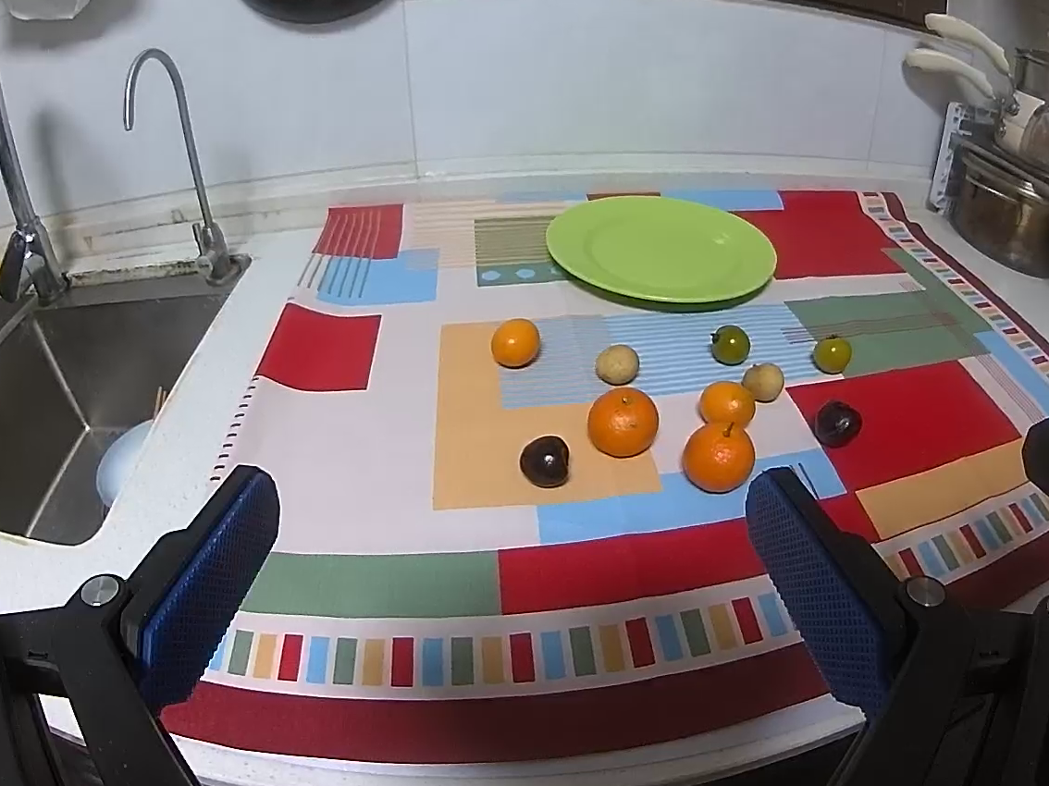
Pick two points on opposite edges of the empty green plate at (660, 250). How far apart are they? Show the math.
Real size: about 21.9 cm
Edges: (545, 238), (777, 262)
Apparent size = sqrt((777 - 545)^2 + (262 - 238)^2) = 233 px
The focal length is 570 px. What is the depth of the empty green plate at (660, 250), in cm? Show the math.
Depth = focal length * real size / apparent size = 570 * 21.9 / 233 = 53.6 cm
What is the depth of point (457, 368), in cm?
39.9
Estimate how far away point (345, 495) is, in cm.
30.0
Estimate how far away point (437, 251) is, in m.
0.553
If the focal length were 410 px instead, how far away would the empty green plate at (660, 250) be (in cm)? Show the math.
Depth = focal length * real size / apparent size = 410 * 21.9 / 233 = 38.5 cm
